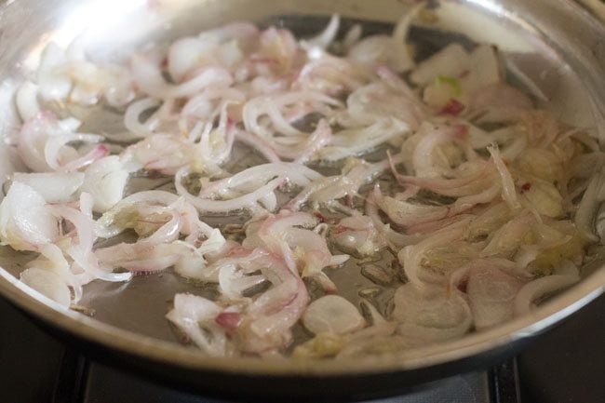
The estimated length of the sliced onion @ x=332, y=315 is 2 centimeters.
